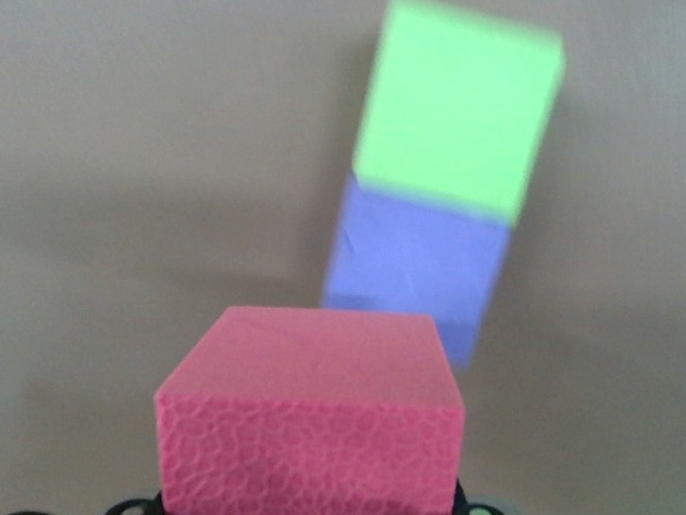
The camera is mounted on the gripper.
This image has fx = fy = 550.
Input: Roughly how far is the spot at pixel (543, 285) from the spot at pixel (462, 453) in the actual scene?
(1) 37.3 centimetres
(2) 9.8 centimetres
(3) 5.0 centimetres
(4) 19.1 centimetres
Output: 2
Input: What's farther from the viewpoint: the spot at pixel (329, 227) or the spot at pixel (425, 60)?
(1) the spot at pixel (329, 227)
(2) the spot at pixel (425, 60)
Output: 1
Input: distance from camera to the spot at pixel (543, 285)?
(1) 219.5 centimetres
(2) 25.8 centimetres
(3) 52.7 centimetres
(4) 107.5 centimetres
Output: 2
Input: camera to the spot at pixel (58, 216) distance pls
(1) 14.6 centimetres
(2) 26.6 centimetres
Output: 2
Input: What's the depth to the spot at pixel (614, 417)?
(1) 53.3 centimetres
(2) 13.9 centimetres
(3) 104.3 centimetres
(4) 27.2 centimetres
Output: 4
